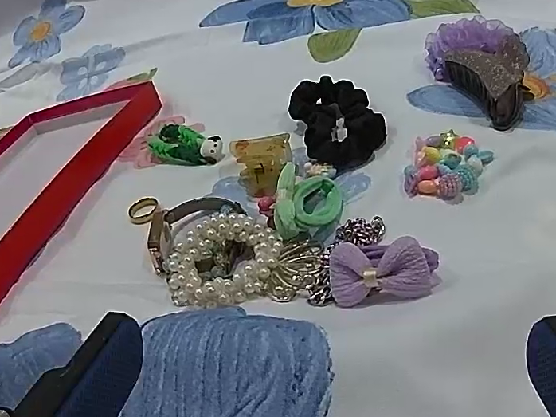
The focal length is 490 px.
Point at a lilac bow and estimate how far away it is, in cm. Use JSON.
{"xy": [398, 266], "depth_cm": 21.0}
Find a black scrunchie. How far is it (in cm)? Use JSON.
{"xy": [345, 133], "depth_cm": 33.1}
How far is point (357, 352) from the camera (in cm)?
18.3
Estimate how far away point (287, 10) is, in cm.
56.0
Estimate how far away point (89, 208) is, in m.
0.345
